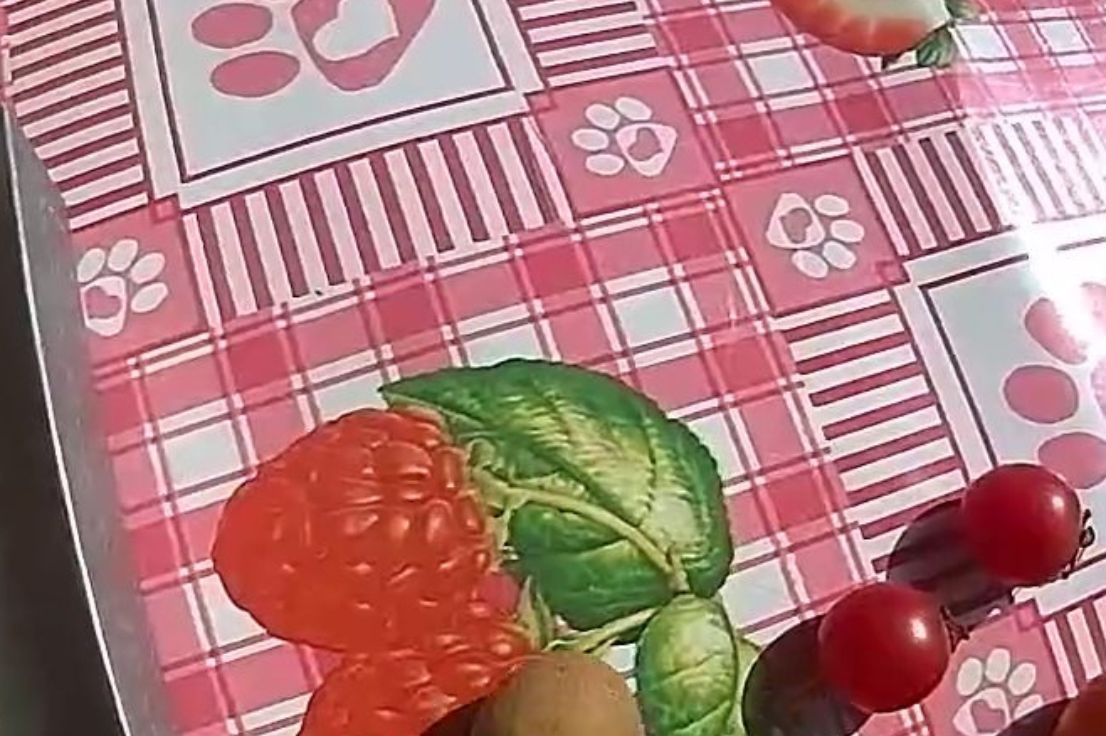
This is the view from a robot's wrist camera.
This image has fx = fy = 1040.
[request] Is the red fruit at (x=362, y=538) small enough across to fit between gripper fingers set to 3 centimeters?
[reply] no
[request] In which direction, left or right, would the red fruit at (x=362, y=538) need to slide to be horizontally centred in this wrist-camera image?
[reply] right
